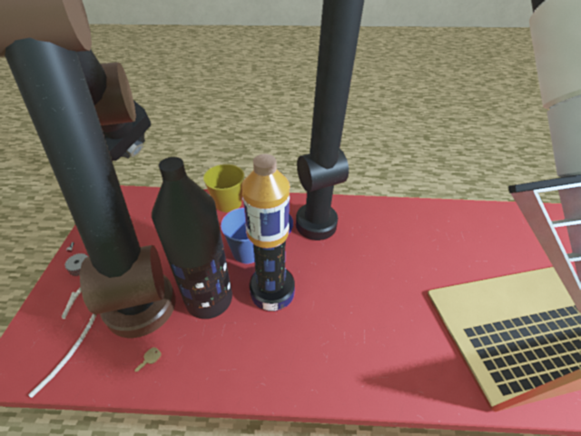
From the camera, how far is the bottle at x=266, y=203?
A. 10.4 inches
B. 17.7 inches
-> B
Work out which of the can at x=270, y=267 and the cup at x=223, y=181 is closer to the camera.
A. the cup
B. the can
-> B
How much more distant from the viewpoint is the surface at x=79, y=310 than the surface at x=251, y=219?
A. 4.0 inches
B. 2.8 inches
C. 2.0 inches
D. 5.6 inches
-> D
Which sits in front relative to the camera, the surface at x=19, y=123 or the gear at x=74, y=263?
A. the gear at x=74, y=263
B. the surface at x=19, y=123
-> A
The cup at x=223, y=181 from the gear at x=74, y=263, distance?
A. 3.7 inches
B. 26.8 inches
C. 13.8 inches
D. 7.1 inches
-> C
